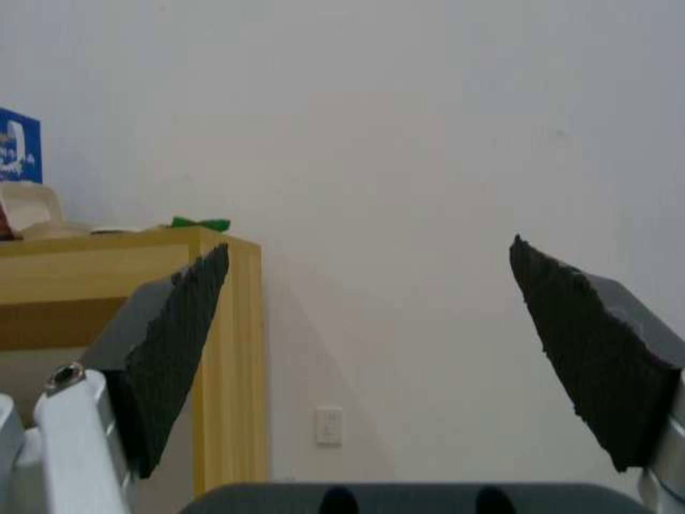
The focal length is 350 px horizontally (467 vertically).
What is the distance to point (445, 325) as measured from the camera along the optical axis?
112.7 centimetres

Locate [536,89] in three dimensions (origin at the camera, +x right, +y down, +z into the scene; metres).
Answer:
(0.606, -0.402, 1.095)

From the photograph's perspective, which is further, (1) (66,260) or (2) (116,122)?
(2) (116,122)

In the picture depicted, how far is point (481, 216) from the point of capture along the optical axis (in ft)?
3.676

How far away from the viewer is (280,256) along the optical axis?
3.807ft

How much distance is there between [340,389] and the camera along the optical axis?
1.146 meters

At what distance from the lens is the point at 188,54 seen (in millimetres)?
1152

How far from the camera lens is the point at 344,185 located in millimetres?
1141

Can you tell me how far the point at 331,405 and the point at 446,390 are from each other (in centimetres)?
37.5

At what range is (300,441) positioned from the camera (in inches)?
45.34

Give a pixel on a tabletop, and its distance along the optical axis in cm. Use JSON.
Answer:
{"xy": [100, 263], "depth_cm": 69.5}

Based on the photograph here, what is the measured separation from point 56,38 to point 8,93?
22.6 centimetres

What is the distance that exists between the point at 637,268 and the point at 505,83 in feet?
1.982

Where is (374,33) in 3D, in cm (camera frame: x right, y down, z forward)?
(9.7, -54.1, 111.0)

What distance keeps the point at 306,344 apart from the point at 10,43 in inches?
50.40

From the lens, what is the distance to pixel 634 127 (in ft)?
3.560

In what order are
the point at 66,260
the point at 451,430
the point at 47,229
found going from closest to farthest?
the point at 66,260 → the point at 47,229 → the point at 451,430

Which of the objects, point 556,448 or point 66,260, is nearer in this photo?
point 66,260
